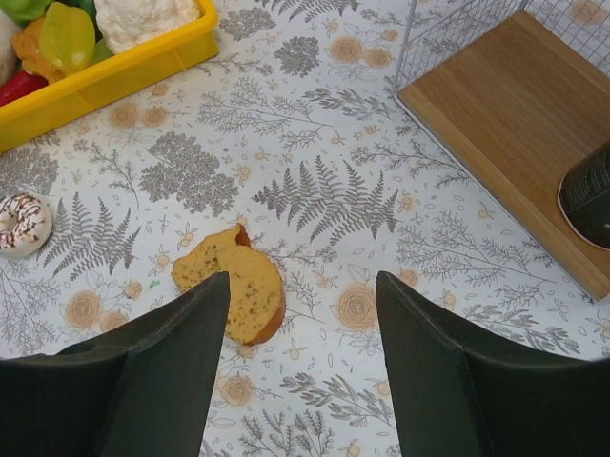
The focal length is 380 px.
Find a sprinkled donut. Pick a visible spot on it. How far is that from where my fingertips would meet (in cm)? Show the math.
Where the fingertips would meet: pixel (301, 280), depth: about 14.9 cm
Sprinkled donut: pixel (26, 219), depth: about 39.4 cm
Forward = object depth - fingertip depth = 39.4 - 14.9 = 24.5 cm
Right of the fingertips: about -29.6 cm
Down from the fingertips: about -3.3 cm
Distance = sqrt(forward^2 + right^2 + down^2) = sqrt(24.5^2 + (-29.6)^2 + (-3.3)^2) = 38.6 cm
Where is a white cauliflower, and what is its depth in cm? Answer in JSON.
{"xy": [128, 23], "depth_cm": 40.4}
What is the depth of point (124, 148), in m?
0.45
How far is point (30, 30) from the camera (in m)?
0.45
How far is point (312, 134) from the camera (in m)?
0.43
